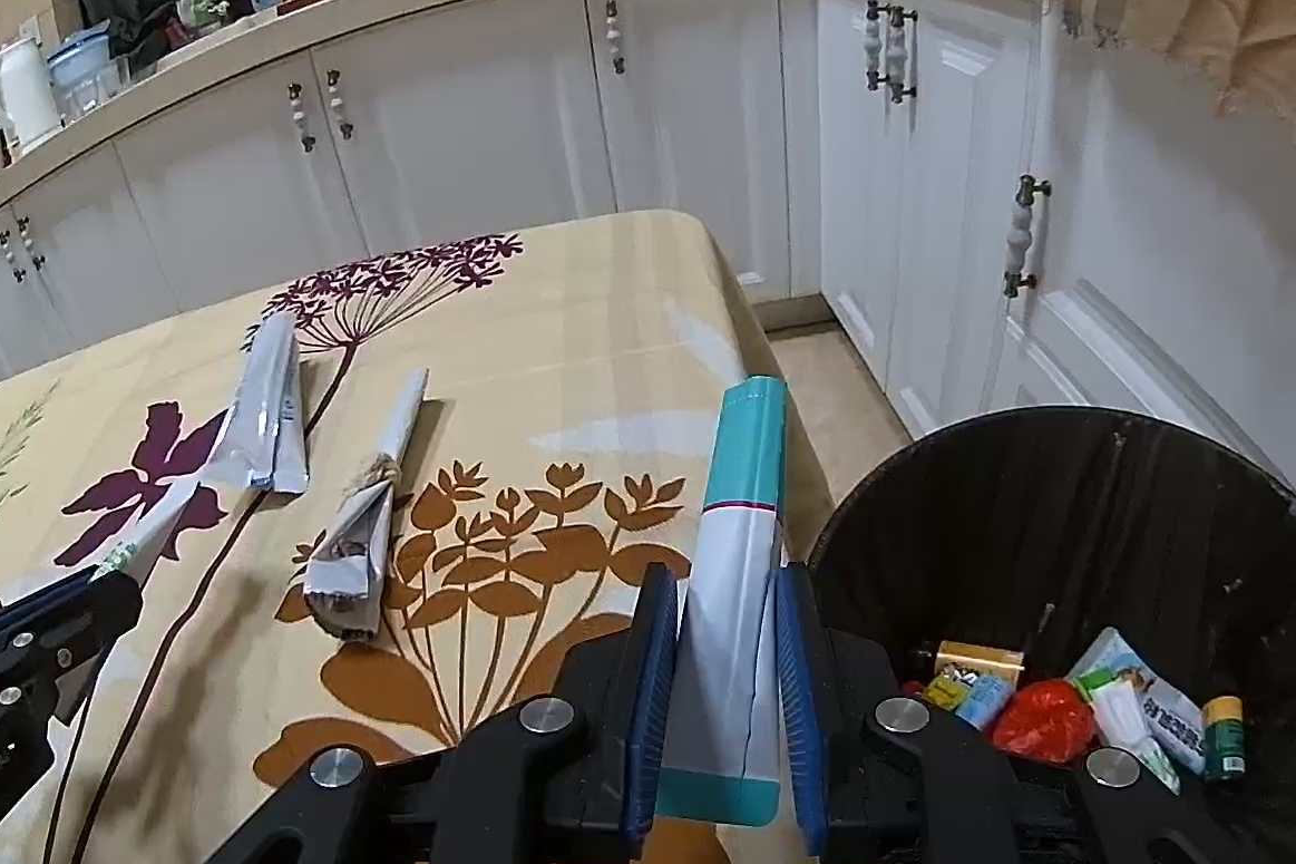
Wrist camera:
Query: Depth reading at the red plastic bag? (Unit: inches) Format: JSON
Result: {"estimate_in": 10.9}
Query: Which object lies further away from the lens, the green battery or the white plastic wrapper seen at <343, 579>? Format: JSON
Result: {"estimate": "green battery"}
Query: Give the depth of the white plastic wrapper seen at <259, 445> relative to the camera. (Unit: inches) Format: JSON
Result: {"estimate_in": 8.7}
